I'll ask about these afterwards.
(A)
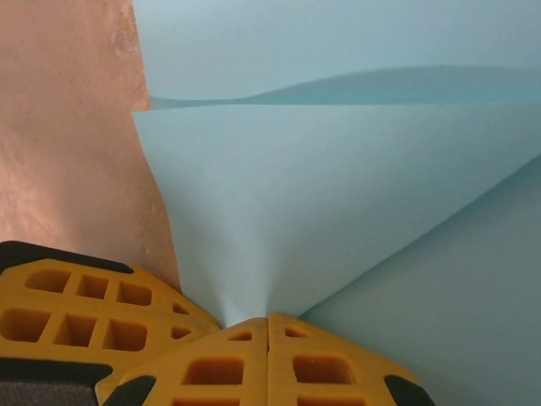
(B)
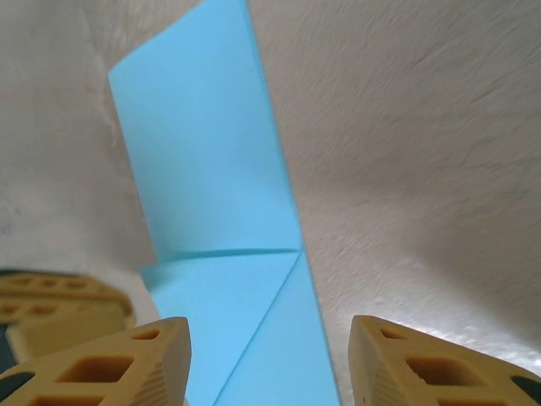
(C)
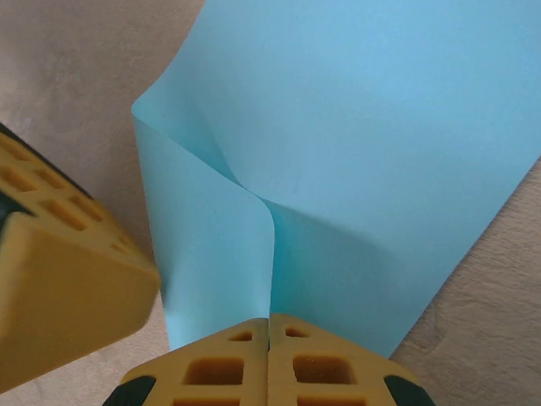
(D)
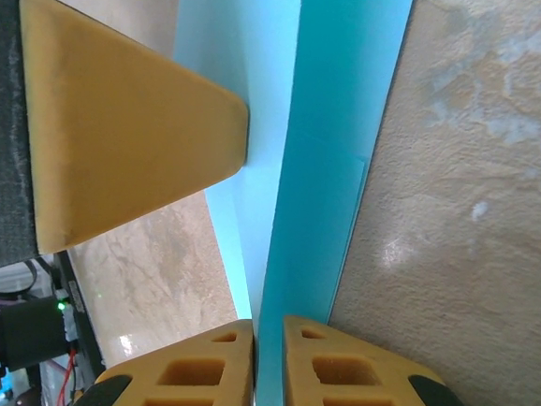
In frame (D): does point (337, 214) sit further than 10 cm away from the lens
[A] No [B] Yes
[A] No
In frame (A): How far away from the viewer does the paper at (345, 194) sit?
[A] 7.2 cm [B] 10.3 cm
[A] 7.2 cm
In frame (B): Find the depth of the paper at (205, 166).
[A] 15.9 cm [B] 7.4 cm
[A] 15.9 cm
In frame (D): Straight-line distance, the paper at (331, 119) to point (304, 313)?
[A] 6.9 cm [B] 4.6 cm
[B] 4.6 cm
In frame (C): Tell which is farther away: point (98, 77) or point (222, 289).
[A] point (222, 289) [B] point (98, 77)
[B] point (98, 77)
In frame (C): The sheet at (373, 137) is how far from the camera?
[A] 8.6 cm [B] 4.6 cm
[A] 8.6 cm
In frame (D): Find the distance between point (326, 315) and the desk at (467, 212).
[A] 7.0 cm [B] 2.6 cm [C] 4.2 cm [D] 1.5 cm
[C] 4.2 cm
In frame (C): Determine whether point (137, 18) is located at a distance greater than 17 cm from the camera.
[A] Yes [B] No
[B] No
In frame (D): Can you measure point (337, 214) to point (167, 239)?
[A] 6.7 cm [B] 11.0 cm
[B] 11.0 cm
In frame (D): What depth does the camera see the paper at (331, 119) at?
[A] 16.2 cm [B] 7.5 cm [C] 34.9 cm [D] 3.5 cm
[B] 7.5 cm
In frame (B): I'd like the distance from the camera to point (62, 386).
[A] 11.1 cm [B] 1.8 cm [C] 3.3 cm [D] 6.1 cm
[D] 6.1 cm
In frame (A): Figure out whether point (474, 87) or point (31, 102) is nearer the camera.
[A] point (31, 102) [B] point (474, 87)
[B] point (474, 87)
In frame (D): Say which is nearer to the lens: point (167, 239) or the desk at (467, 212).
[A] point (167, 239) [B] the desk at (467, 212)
[B] the desk at (467, 212)
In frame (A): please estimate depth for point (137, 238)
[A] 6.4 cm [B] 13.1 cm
[B] 13.1 cm
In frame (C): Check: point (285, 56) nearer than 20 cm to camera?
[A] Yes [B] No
[A] Yes
